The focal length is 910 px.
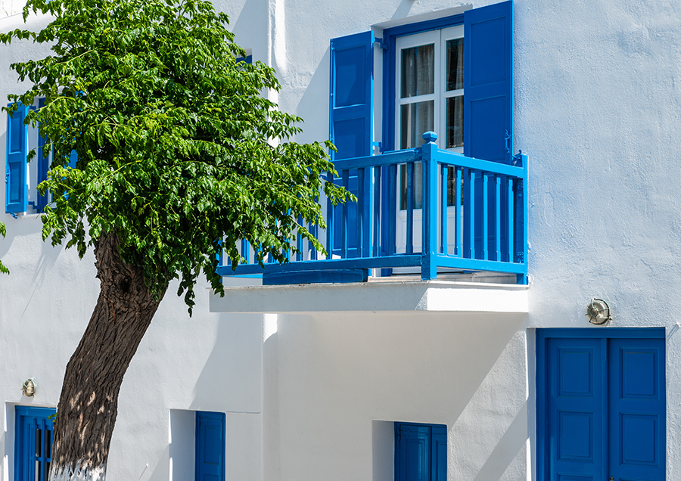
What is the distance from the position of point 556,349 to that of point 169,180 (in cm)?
354

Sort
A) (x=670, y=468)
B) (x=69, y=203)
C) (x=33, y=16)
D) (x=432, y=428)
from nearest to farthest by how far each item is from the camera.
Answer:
(x=69, y=203) < (x=670, y=468) < (x=432, y=428) < (x=33, y=16)

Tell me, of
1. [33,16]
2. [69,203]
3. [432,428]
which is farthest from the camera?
[33,16]

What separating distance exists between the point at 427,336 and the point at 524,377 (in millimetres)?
941

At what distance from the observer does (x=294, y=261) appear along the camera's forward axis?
748 cm

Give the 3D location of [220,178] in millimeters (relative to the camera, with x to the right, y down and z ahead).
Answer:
(-784, -408, 5965)

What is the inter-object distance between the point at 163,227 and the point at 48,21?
605cm

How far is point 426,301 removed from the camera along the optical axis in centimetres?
645

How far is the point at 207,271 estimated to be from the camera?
630cm

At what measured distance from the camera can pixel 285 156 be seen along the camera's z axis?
6.34m

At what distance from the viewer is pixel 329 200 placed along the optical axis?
675 cm

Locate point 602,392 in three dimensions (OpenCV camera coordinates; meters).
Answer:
(2.04, 1.18, 7.10)

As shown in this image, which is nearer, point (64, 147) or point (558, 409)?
point (64, 147)

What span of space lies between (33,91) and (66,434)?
252cm

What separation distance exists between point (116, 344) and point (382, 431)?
2705mm

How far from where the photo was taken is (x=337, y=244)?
27.5 ft

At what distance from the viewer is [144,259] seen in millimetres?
6227

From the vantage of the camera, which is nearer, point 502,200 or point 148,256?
point 148,256

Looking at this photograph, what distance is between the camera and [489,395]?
7.57 m

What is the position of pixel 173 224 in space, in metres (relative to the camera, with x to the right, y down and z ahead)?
(-1.06, -0.10, 5.80)

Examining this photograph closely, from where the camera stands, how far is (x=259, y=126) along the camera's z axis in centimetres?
646

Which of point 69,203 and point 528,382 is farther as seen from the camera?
point 528,382

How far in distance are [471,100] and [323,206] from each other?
165 centimetres
